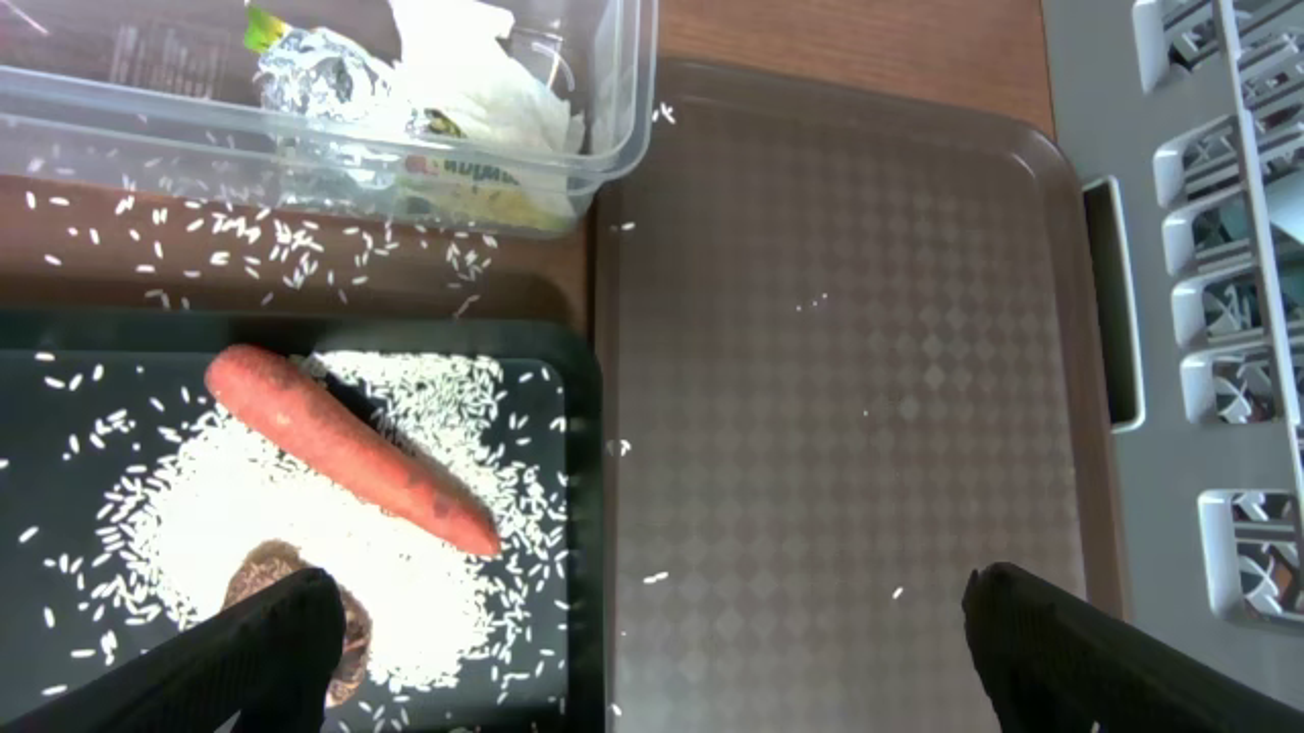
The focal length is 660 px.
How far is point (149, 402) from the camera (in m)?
0.264
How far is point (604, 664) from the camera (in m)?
0.276
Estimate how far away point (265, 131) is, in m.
0.212
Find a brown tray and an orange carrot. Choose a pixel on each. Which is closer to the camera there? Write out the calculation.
Brown tray: at (848, 339), depth ≈ 35.6 cm
Orange carrot: at (288, 408), depth ≈ 25.4 cm
Depths: 25.4 < 35.6
Answer: orange carrot
